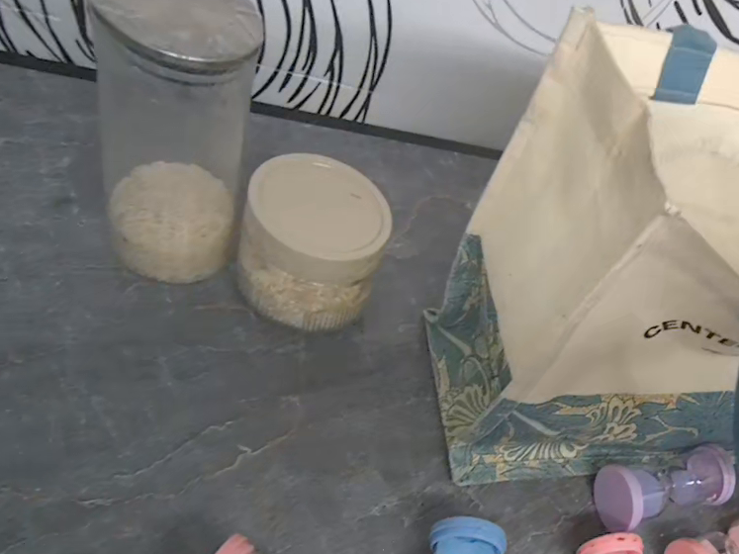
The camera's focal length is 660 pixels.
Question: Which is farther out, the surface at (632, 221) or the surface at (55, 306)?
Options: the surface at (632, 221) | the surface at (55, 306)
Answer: the surface at (55, 306)

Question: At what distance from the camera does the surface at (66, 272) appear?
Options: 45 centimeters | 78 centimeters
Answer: 45 centimeters

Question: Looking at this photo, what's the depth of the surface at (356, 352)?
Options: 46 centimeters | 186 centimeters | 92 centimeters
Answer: 46 centimeters

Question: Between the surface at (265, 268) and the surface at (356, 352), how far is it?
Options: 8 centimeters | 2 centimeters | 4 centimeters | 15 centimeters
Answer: 8 centimeters

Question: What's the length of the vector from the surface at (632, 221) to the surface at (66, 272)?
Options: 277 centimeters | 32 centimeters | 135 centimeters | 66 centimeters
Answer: 32 centimeters

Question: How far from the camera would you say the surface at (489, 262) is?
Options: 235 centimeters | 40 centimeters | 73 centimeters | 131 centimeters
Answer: 40 centimeters

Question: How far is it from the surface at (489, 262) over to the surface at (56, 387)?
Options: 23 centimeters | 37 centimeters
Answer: 23 centimeters

